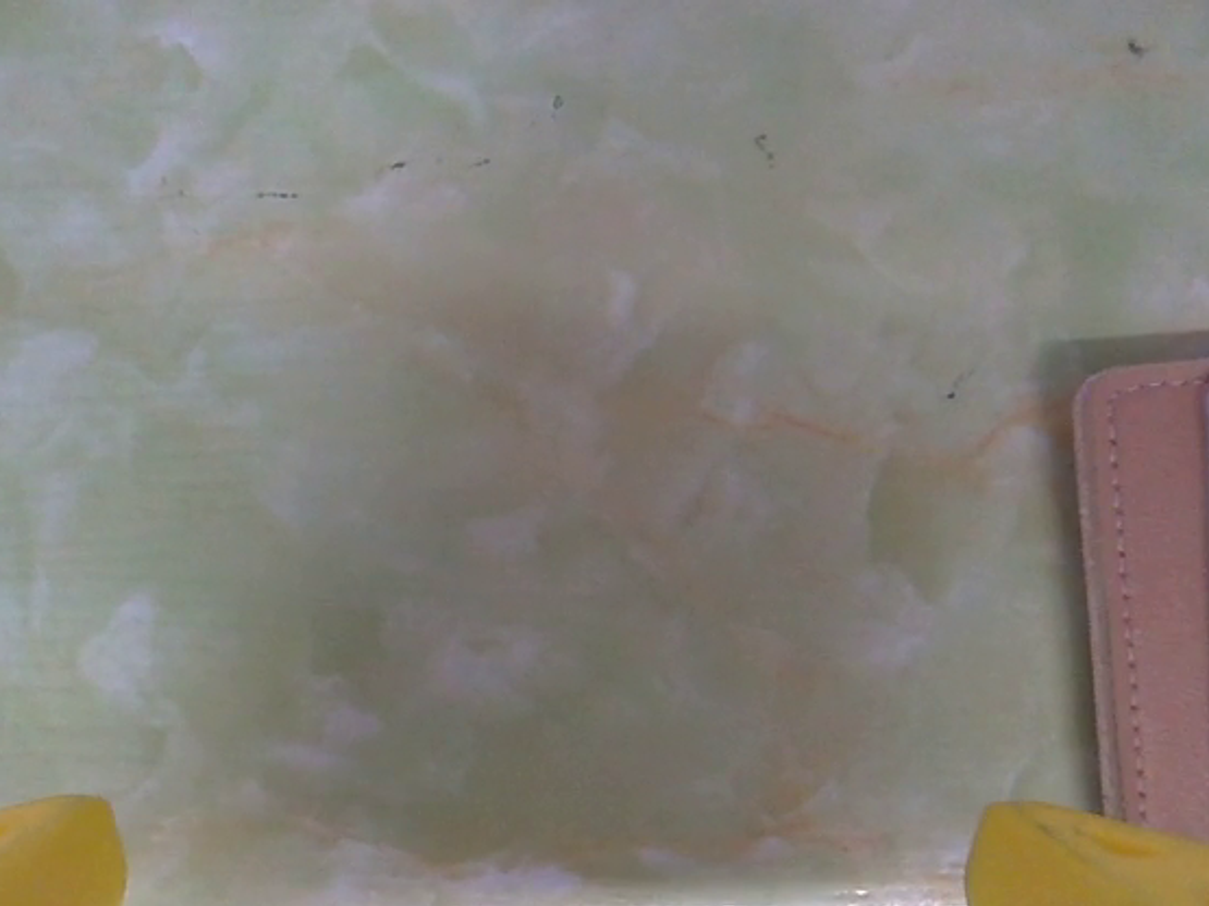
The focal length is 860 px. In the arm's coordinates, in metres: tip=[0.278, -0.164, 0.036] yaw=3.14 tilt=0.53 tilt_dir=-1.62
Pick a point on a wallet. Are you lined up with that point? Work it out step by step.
Wallet: pixel (1155, 532)
Going straight down, the gripper lands at: (540, 739)
Gap right in the image ≈ 0.083 m
Gap up in the image ≈ 0.029 m
Image right, in the arm's axes = (cos(yaw), sin(yaw)) = (cos(3.14), sin(3.14)) = (-1.000, 0.002)
Image up, in the arm's axes = (-sin(yaw), cos(yaw)) = (-0.002, -1.000)
Move = gap right × image right + gap up × image up = 0.083 × (-1.000, 0.002) + 0.029 × (-0.002, -1.000) = (-0.083, -0.029) m
New position = tip + move = (0.278, -0.164) + (-0.083, -0.029) = (0.195, -0.193) m
Length of the move = √((-0.083)² + (-0.029)²) = 0.088 m
Lined up (within 0.02 m)? 0.088 ≥ 0.02, so no
